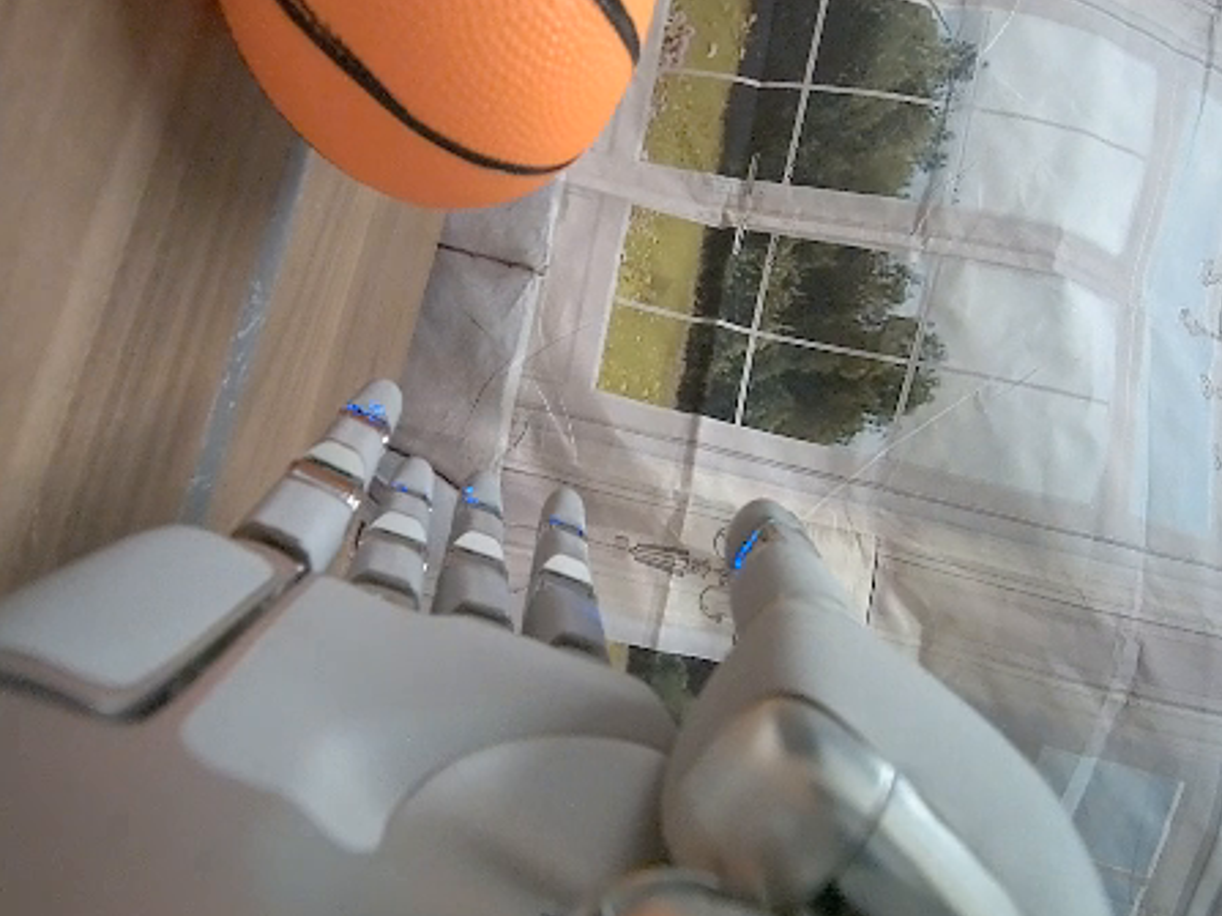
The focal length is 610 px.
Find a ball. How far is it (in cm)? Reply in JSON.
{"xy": [444, 69], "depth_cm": 13.7}
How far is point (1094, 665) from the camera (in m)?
0.504
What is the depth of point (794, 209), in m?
0.519
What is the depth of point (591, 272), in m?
0.522
